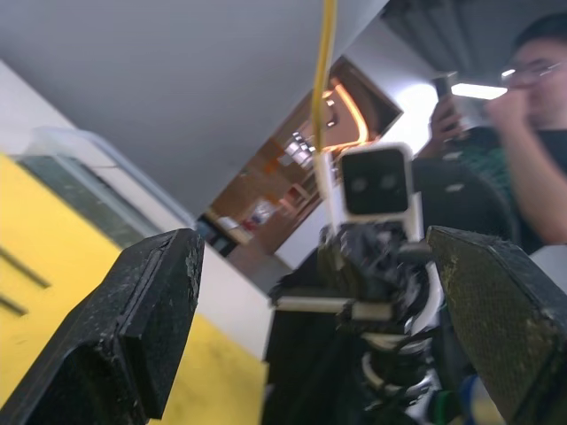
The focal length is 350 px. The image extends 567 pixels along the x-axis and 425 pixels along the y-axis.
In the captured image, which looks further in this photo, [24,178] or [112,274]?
[24,178]

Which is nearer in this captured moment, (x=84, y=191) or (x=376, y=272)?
(x=376, y=272)

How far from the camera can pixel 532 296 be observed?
63 millimetres

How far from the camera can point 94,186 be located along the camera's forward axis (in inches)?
15.84

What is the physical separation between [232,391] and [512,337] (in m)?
0.325

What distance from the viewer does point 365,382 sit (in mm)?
314

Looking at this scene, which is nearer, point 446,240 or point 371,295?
point 446,240

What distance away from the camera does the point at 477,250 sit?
0.080m

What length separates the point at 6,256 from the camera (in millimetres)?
264

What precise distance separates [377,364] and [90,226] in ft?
1.096

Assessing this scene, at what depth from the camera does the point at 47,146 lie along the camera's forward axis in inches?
15.76

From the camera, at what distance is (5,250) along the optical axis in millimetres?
270

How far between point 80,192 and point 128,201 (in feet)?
0.464

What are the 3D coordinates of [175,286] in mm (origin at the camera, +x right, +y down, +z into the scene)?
(-24, 16, 76)

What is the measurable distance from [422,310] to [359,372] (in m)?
0.139

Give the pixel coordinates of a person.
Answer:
[532, 133]

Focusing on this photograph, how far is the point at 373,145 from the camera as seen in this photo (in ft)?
0.726

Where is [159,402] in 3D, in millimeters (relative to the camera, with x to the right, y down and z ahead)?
(-25, 38, 69)
